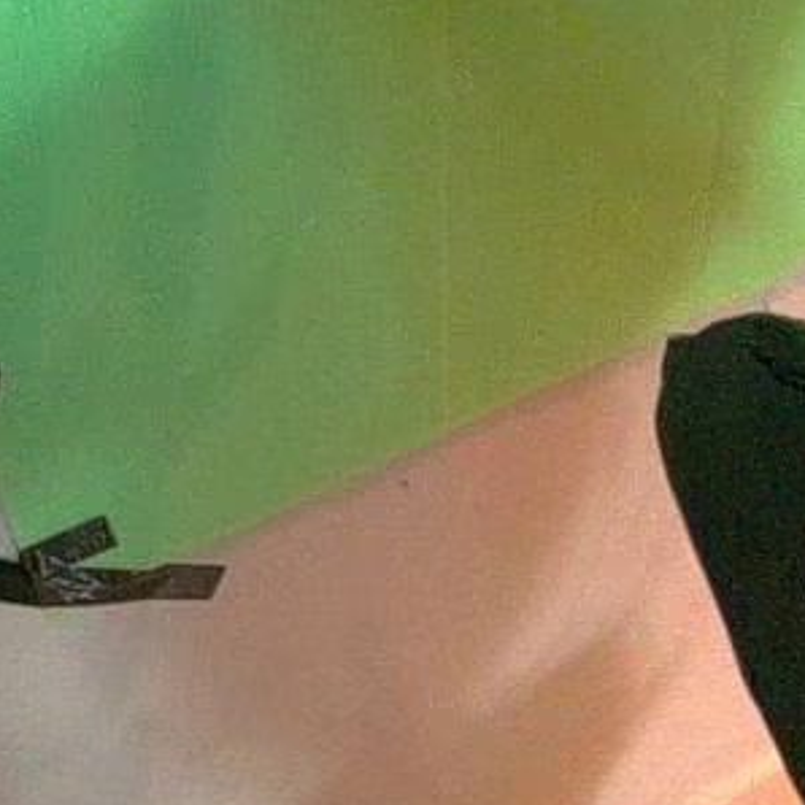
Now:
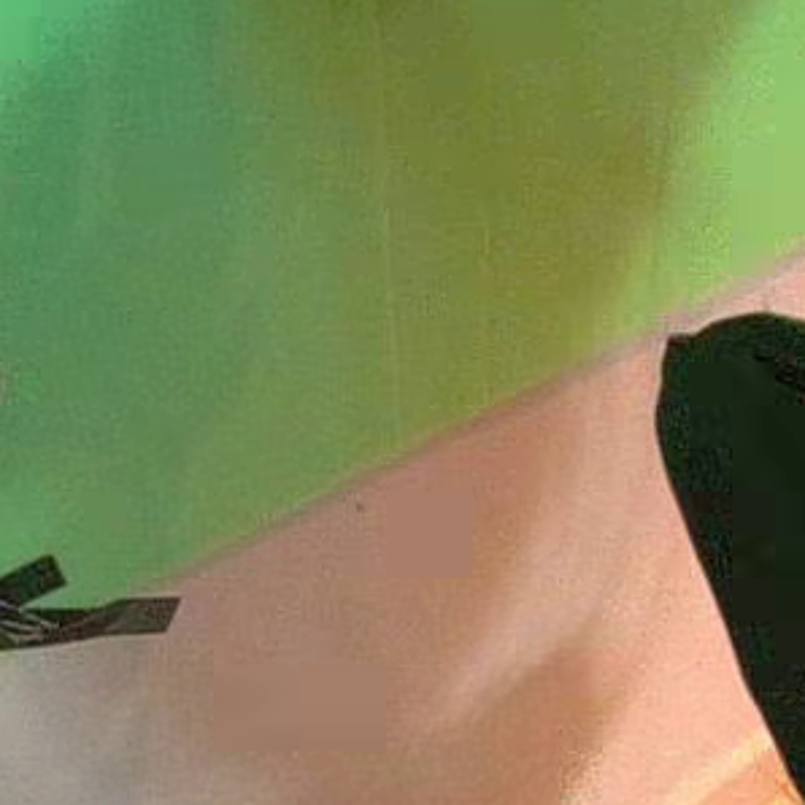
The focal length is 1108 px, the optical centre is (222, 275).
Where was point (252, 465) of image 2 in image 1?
[303, 439]
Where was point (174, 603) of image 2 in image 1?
[219, 571]
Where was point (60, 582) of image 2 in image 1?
[112, 542]
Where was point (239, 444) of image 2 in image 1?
[291, 417]
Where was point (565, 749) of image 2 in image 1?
[595, 740]
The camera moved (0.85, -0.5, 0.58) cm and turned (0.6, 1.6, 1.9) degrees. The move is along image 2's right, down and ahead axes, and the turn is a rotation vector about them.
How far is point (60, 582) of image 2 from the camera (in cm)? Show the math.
Same point in image 1: (112, 542)
Lens distortion: small
Without the rotation = (112, 542) rotated by (-0.6, -1.6, -1.9) degrees = (90, 559)
Shift in x = 90 − 60 = 30 px
Pixels from centre = 90 − 222 = -132 px
Depth = (focal length × move right − pixels from centre × move ahead) / shift = (1108 × 0.85 − (-132) × 0.58) / 30 = (941.8 − (-76.56)) / 30 = 1018.36 / 30 = 33.9 cm
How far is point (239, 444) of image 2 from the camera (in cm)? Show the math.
Same point in image 1: (291, 417)
Lens distortion: small
Without the rotation = (291, 417) rotated by (-0.6, -1.6, -1.9) degrees = (265, 427)
Shift in x = 265 − 239 = 26 px
Pixels from centre = 265 − 222 = 43 px
Depth = (focal length × move right − pixels from centre × move ahead) / shift = (1108 × 0.85 − 43 × 0.58) / 26 = (941.8 − 24.94) / 26 = 916.86 / 26 = 35.3 cm
